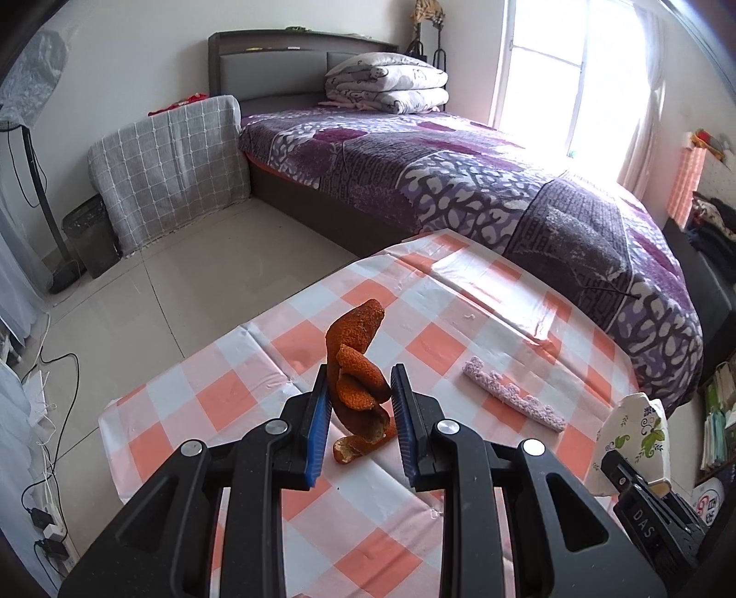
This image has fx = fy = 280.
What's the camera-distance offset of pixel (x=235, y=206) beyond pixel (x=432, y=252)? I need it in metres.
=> Roughly 0.684 meters
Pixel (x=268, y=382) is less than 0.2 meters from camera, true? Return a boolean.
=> False
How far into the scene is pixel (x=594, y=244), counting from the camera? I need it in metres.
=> Roughly 0.396 meters
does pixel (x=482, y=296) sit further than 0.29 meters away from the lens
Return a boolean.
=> True
